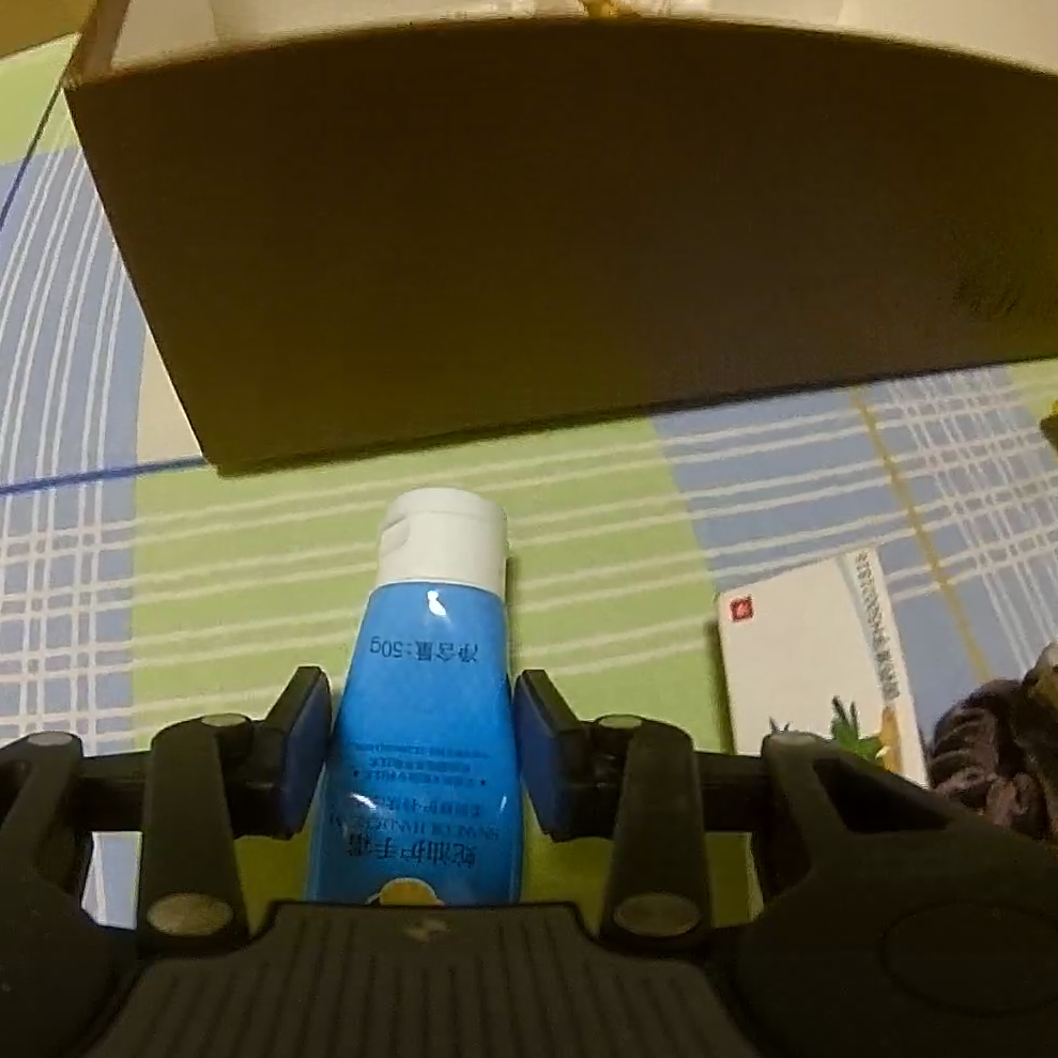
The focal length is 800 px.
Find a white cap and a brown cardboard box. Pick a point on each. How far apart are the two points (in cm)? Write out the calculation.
White cap: at (437, 535), depth ≈ 16.0 cm
Brown cardboard box: at (383, 216), depth ≈ 14.6 cm
Difference across the image ≈ 6.2 cm
Depth difference = 16.0 − 14.6 = 1.4 cm
Total distance = √(difference across the image² + depth difference²) = √(6.2² + 1.4²) = 6.4 cm
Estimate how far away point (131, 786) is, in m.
0.092
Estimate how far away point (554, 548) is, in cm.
20.2
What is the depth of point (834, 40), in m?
0.119
